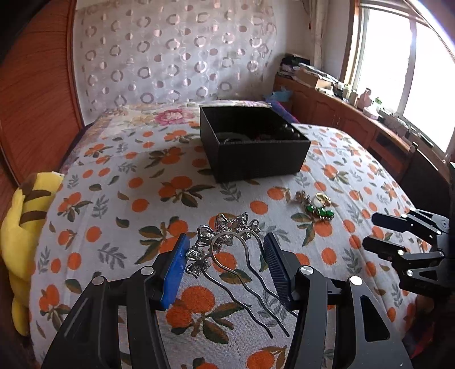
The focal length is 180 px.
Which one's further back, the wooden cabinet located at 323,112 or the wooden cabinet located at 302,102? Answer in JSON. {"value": "wooden cabinet located at 302,102"}
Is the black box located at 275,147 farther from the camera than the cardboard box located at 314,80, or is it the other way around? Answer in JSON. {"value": "cardboard box"}
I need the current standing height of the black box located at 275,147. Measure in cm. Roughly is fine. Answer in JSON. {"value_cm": 6}
